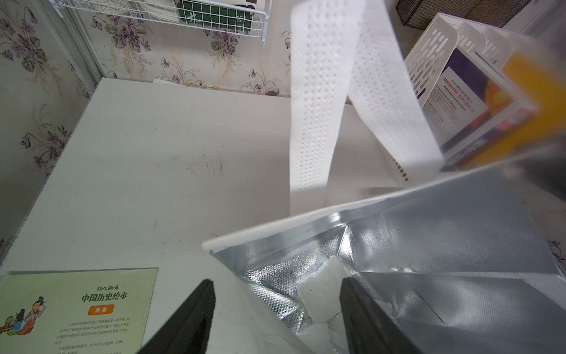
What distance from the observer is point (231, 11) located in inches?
12.29

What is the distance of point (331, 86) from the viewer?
0.278 ft

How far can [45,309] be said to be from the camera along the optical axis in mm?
266

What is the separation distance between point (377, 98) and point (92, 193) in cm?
47.1

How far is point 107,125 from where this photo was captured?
0.438 metres

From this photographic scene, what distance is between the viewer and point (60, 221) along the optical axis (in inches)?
12.78

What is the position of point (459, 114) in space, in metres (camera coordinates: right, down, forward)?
(0.366, -0.115, 0.403)

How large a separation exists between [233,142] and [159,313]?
33.4cm

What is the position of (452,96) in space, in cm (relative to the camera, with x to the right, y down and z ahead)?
(36.4, -15.3, 41.6)

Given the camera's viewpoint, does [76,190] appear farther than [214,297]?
Yes

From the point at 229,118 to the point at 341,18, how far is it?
494 millimetres

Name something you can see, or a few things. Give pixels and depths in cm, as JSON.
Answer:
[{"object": "green booklet", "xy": [76, 309], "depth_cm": 27.2}, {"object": "ice pack", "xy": [322, 287], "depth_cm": 32.5}]

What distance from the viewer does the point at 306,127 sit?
98 millimetres

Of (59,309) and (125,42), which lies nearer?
(59,309)

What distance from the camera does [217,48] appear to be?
533 mm

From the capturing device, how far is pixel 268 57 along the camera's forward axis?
22.30 inches

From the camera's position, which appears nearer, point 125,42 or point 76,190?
point 76,190

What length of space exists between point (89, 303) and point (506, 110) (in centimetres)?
70.8
